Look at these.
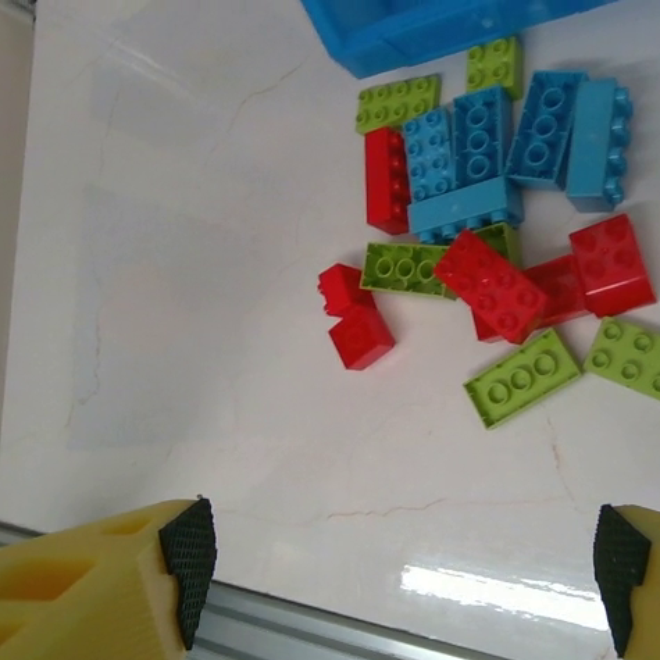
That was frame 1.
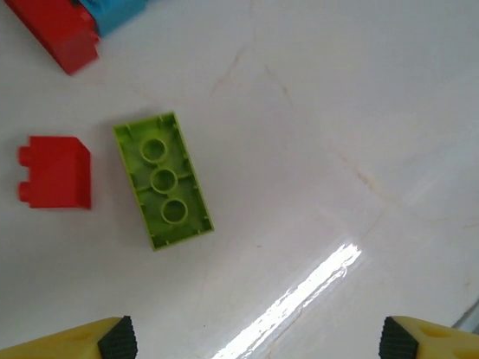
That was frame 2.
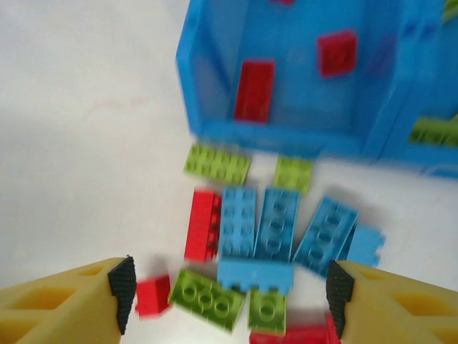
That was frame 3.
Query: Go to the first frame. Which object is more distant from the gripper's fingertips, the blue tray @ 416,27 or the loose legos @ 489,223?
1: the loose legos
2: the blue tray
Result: 2
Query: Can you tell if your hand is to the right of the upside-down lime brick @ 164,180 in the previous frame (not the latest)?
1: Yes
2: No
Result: 1
